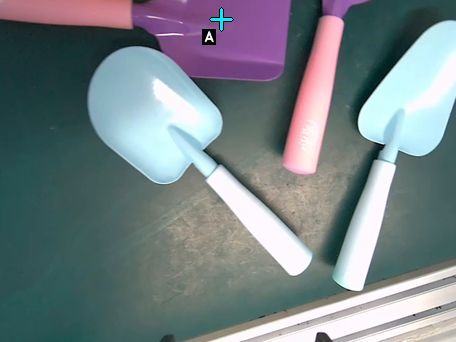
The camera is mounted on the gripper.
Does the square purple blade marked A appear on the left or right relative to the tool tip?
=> left
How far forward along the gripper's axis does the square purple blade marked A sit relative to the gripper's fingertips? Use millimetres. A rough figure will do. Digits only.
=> 154
